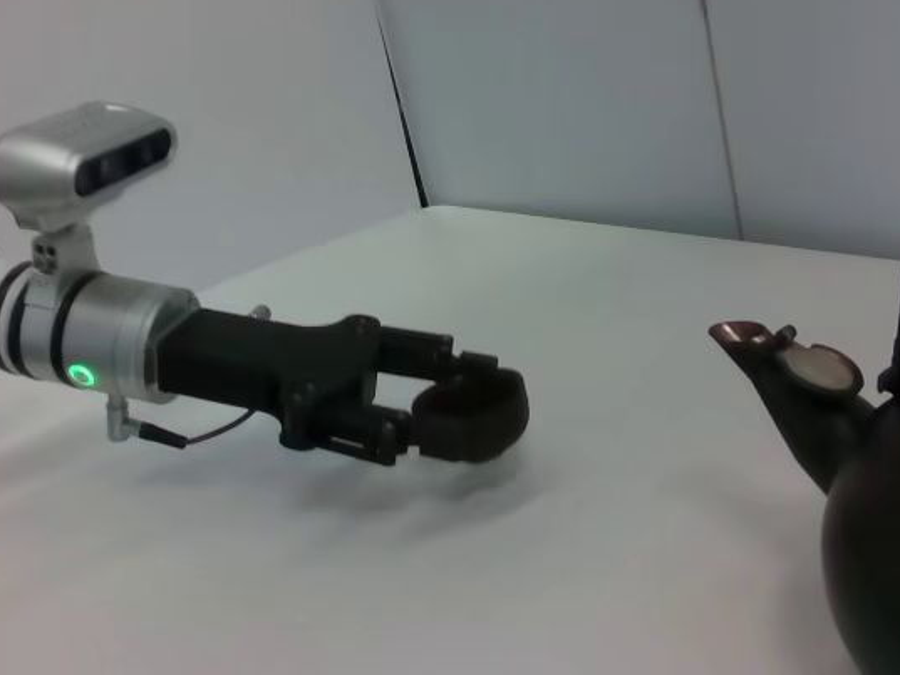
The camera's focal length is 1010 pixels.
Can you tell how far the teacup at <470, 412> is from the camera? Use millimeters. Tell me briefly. The camera is separated from the teacup at <470, 412> by 431 mm.
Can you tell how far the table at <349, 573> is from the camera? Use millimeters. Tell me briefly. The camera is separated from the table at <349, 573> by 414 mm.
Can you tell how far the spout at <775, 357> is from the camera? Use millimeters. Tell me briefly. The camera is separated from the spout at <775, 357> by 325 mm.
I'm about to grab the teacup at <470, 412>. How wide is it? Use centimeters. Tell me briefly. In reality, the teacup at <470, 412> is 5.1 cm wide.
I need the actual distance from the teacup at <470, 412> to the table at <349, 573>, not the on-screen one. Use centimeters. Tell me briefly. The estimated distance from the table at <349, 573> to the teacup at <470, 412> is 8.2 cm.
